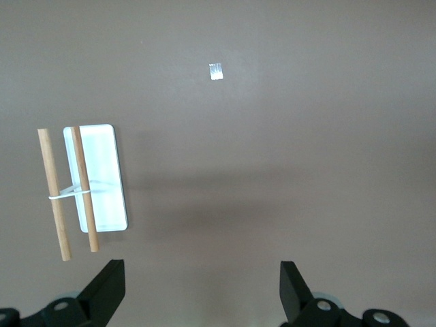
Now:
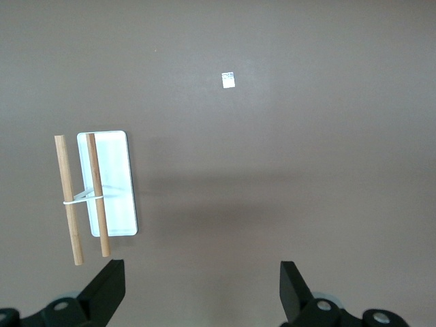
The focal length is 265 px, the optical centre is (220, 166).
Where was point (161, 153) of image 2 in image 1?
[150, 147]
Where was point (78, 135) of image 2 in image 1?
[64, 129]
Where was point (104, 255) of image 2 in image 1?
[93, 250]
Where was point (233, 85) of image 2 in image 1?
[221, 77]
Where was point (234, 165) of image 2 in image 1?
[224, 158]
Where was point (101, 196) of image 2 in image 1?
[88, 190]
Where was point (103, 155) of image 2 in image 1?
[91, 149]
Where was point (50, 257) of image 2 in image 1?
[38, 254]
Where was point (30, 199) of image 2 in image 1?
[16, 195]
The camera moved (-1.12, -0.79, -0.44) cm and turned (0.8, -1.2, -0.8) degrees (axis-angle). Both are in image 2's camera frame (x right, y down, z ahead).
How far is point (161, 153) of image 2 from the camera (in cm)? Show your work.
In image 1: (150, 147)
Lens distortion: small
Corrected for the turn = (150, 147) rotated by (-0.8, 1.2, 0.8) degrees = (156, 150)
Shift in x = 156 - 161 = -5 px, too small to triangulate
Depth by eye: about 57.7 cm
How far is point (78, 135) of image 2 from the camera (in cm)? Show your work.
In image 1: (64, 129)
Lens distortion: small
Corrected for the turn = (64, 129) rotated by (-0.8, 1.2, 0.8) degrees = (72, 131)
Shift in x = 72 - 78 = -6 px, too small to triangulate
Depth by eye: about 56.7 cm
